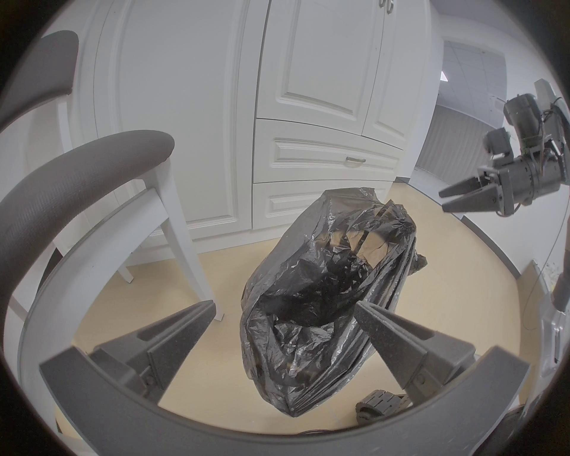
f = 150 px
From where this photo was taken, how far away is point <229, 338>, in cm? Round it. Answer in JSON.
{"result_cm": 34}

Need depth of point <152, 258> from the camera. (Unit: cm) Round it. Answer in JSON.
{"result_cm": 45}

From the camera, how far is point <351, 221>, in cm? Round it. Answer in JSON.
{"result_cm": 27}

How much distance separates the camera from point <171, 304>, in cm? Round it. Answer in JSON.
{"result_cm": 37}

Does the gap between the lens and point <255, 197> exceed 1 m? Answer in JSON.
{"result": false}

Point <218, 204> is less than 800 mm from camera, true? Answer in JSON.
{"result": true}

